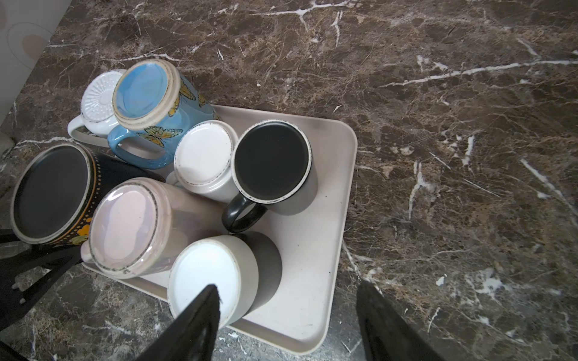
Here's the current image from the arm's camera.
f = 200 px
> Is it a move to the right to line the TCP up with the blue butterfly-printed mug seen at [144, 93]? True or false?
False
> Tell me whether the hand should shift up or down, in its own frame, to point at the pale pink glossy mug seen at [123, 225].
down
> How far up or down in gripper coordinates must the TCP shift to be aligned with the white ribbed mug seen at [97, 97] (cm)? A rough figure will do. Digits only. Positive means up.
6
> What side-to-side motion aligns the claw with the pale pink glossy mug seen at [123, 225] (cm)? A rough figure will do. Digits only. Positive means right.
-15
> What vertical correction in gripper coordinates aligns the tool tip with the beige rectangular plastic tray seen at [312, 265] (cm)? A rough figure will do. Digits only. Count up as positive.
-11
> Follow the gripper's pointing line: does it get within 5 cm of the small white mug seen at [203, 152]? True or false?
False
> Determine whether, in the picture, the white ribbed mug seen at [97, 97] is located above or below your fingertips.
Above
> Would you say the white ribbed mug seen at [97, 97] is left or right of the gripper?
left
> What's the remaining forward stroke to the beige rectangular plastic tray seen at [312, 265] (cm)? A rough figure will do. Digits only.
12
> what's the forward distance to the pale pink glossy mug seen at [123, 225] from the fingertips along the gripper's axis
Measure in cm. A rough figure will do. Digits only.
8
